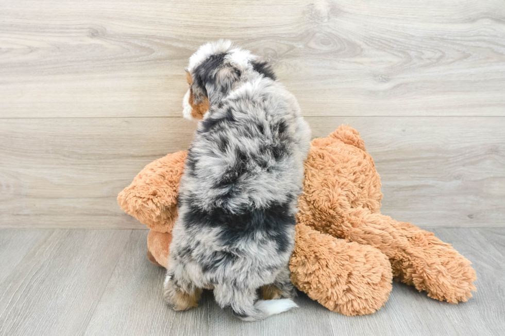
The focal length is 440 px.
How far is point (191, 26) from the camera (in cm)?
63.2
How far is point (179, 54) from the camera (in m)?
0.642
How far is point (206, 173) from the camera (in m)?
0.477
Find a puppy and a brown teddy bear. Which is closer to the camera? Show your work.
Puppy: at (237, 186), depth ≈ 47.0 cm
Brown teddy bear: at (326, 230), depth ≈ 55.7 cm
Comparison: 47.0 < 55.7
Answer: puppy
